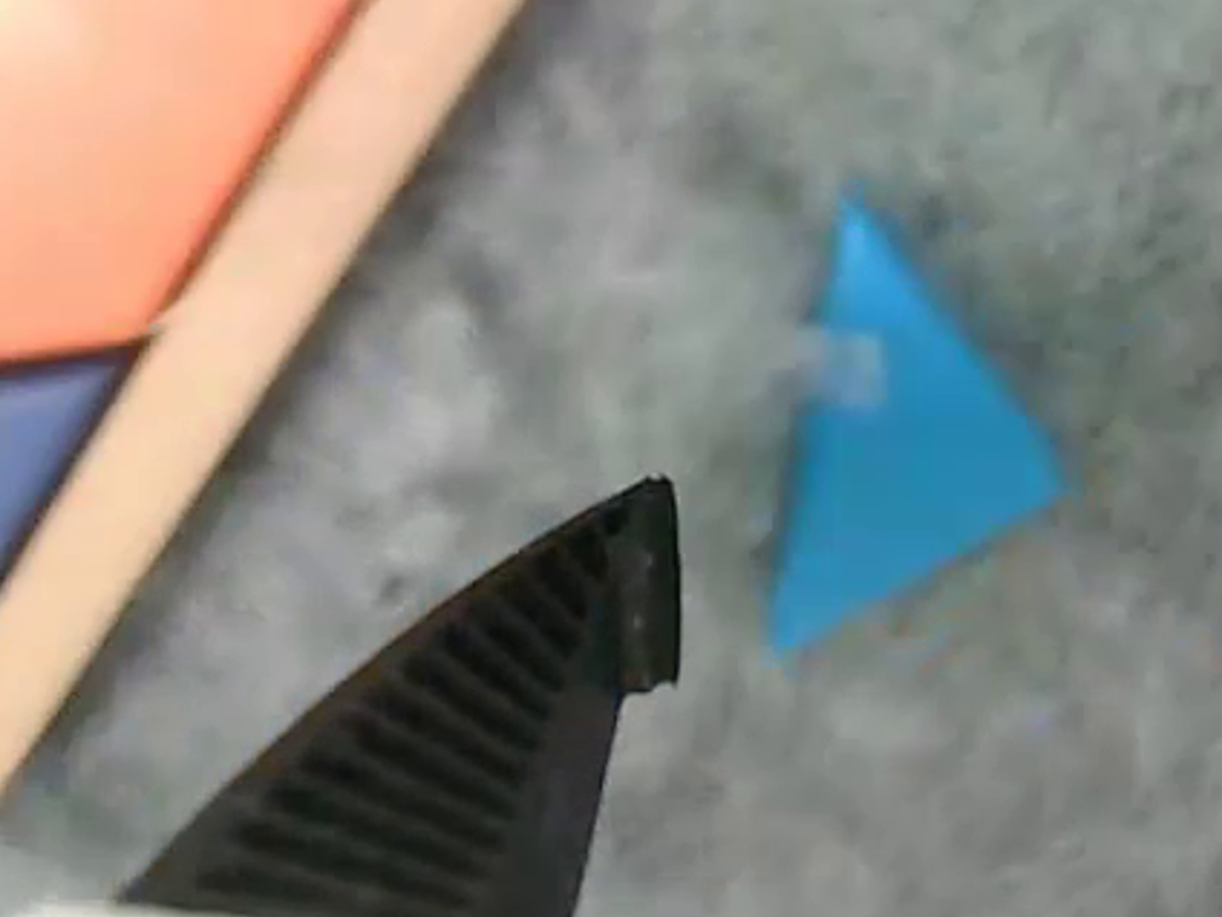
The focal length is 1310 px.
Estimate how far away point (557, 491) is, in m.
0.131
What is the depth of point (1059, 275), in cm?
12.4
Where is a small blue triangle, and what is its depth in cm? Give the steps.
Pixel: (900, 436)
Edges: (796, 420), (1055, 464)
Span in pixels = √((1055 - 796)² + (464 - 420)²) = 263 px
True span ≈ 2.5 cm
Depth = focal length · true span / span in pixels = 1310 · 2.5 / 263 = 12.5 cm
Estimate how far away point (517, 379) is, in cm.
12.6
